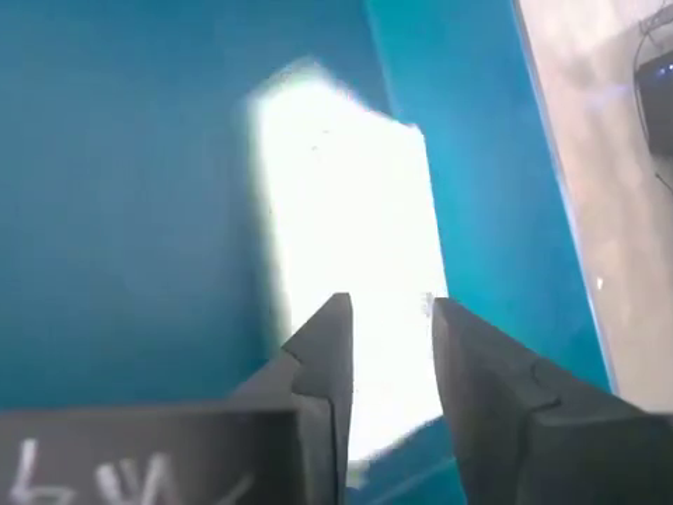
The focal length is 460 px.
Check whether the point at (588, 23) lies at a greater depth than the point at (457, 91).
yes
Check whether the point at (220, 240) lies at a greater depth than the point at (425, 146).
no
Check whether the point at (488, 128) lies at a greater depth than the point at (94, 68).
yes
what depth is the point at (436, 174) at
19.9 centimetres
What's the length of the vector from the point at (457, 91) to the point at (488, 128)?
2.2 centimetres
